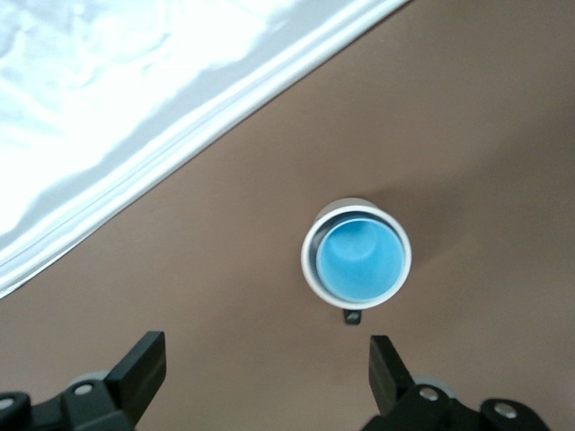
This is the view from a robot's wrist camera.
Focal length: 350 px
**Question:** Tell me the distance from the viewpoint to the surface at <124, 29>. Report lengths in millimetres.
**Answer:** Roughly 368mm from the viewpoint.

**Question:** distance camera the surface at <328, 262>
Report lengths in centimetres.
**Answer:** Close to 35.9cm.

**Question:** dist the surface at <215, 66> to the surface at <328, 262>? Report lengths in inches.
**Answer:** That's roughly 9.2in.

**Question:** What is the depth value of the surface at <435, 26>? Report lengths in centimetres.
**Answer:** It's 33.5cm away.

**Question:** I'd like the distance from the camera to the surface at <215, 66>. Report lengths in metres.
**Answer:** Looks like 0.360m.

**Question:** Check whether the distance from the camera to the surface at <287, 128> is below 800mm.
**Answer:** Yes

